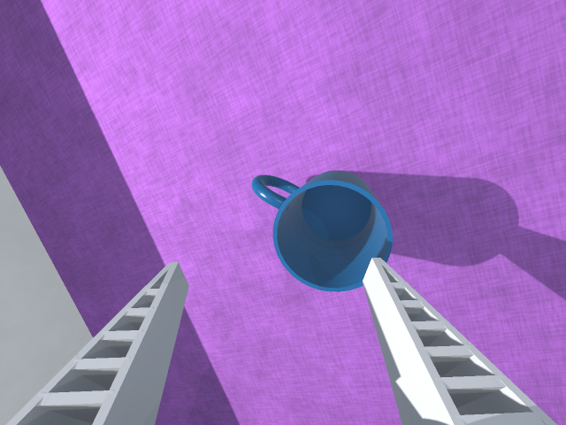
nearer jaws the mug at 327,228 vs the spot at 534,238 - the mug at 327,228
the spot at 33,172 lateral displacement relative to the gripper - 0.359 m left
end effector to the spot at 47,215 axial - 0.222 m
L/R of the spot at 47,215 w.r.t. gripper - left
